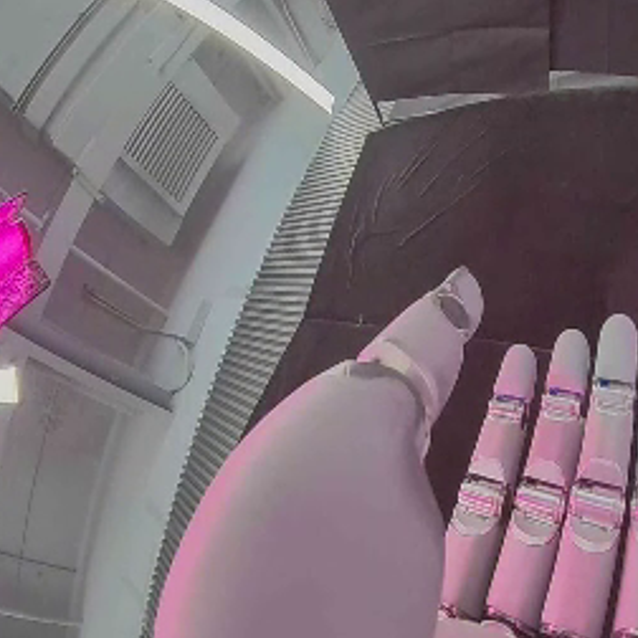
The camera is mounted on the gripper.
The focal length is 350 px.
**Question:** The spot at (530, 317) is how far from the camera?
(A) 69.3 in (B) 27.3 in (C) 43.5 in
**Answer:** B

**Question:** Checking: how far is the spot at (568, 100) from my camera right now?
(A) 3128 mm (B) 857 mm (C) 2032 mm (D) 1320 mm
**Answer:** B

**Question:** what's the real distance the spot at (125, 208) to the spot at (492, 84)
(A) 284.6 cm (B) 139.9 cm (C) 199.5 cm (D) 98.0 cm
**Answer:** C

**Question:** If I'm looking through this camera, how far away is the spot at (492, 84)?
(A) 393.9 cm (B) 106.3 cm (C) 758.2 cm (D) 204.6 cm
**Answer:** B

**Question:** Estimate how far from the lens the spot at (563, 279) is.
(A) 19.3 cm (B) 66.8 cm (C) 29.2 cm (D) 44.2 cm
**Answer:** B

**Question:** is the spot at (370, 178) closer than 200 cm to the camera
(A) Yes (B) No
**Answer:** A

